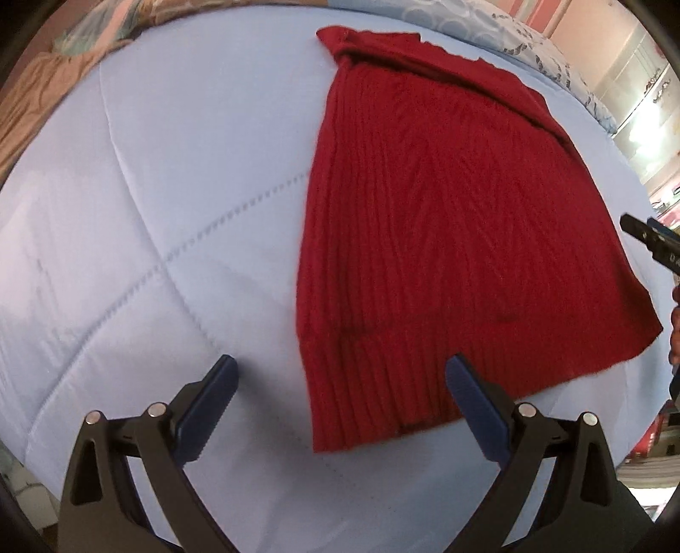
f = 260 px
**Question:** how far away is the red ribbed knit sweater located at (446, 221) from the camera in this shot
I need it in centimeters. Just the number.
**Answer:** 16.0

**Question:** In this picture, how far from the camera is the spot at pixel (416, 125)? I need it in centimeters. Just the number.
**Answer:** 19.7

**Question:** Tell me how far into the scene the light blue quilt located at (149, 213) sits, measured from the camera. I need it in centimeters. Just the number.
**Answer:** 14.0

